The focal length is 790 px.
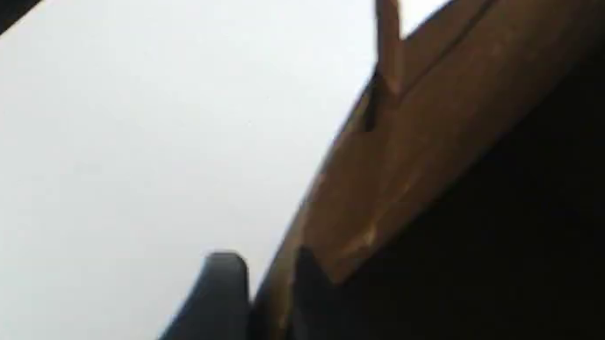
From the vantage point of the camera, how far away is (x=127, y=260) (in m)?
0.347

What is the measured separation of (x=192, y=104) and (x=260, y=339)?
0.930 ft

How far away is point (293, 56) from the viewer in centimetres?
38.6

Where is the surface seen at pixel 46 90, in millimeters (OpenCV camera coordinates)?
(-123, -38, 374)

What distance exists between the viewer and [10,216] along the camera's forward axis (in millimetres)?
352

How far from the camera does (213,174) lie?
14.28 inches

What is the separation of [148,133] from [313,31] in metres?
0.097

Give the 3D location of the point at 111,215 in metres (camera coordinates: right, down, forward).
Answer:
(-0.086, 0.021, 0.354)

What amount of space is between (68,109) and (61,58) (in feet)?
0.093

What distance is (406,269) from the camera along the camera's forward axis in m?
0.328

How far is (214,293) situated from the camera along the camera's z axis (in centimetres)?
10.1

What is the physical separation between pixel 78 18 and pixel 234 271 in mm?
311

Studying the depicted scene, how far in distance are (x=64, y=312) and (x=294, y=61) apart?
158mm

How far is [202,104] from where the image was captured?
1.230ft

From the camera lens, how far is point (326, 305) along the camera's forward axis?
0.325ft

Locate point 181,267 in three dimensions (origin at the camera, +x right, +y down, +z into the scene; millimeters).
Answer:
(-53, 43, 347)

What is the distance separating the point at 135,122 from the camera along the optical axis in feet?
1.215
